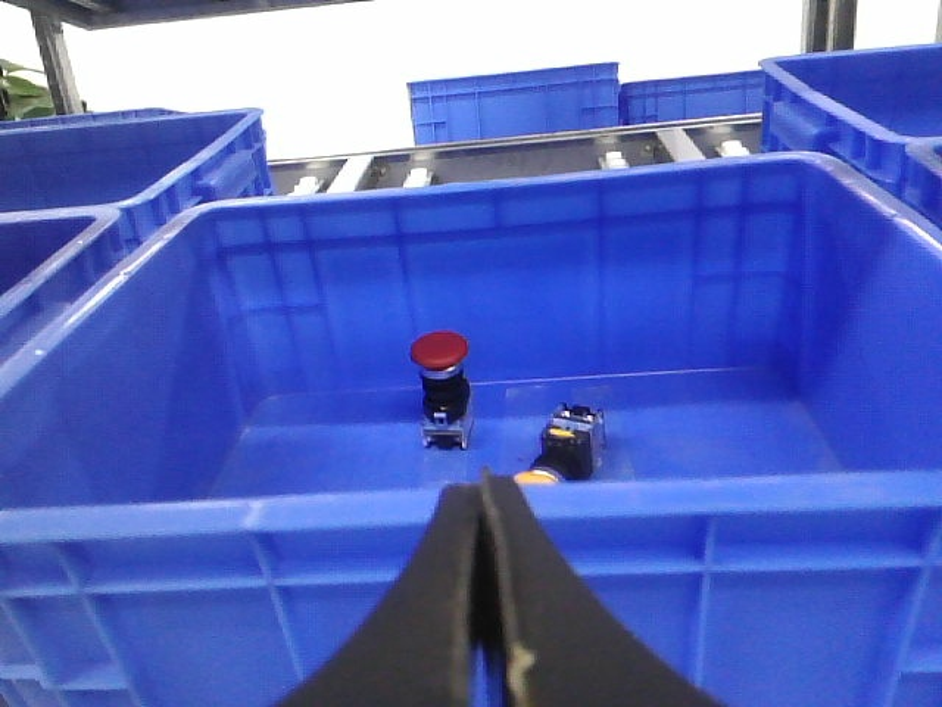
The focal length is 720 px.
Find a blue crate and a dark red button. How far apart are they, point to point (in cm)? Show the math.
Blue crate: at (221, 485), depth ≈ 47.7 cm
Dark red button: at (439, 349), depth ≈ 46.0 cm
Offset in the image plane ≈ 16.9 cm
Depth offset = 47.7 - 46.0 = 1.7 cm
Distance = sqrt(offset in the image plane^2 + depth offset^2) = sqrt(16.9^2 + 1.7^2) = 17.0 cm
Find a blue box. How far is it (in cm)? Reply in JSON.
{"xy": [839, 111], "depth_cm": 55.2}
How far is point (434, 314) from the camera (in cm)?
52.3
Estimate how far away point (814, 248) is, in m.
0.455
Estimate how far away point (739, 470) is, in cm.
43.8
